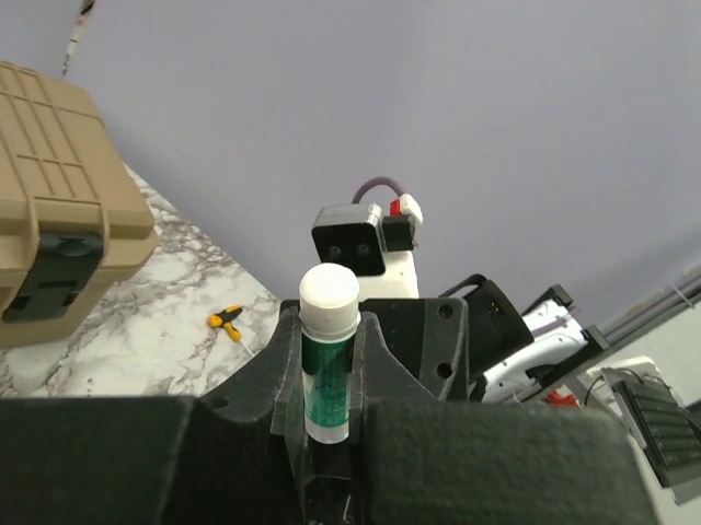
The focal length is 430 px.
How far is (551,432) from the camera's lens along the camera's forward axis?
0.03m

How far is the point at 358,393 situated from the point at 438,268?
716 mm

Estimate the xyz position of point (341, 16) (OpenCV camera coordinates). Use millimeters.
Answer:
(-20, -384, 651)

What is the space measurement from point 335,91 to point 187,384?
501mm

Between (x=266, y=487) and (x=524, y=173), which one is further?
(x=524, y=173)

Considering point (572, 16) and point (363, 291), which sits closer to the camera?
point (363, 291)

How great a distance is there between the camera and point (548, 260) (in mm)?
727

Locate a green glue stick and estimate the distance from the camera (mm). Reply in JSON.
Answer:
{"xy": [328, 377], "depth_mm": 138}

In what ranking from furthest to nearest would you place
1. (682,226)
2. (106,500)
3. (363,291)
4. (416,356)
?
(682,226) > (363,291) > (416,356) > (106,500)

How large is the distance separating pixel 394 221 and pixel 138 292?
0.50 m

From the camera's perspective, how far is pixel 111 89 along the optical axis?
787 millimetres

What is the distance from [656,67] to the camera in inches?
23.08

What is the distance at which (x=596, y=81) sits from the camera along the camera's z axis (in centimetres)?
60.9

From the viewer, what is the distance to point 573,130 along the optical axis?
0.64 m

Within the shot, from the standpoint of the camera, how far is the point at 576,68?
608 mm

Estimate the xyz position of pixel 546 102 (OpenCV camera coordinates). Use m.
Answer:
(0.286, -0.247, 0.634)

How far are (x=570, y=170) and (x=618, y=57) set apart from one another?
0.16m

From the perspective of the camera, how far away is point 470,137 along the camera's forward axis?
678mm
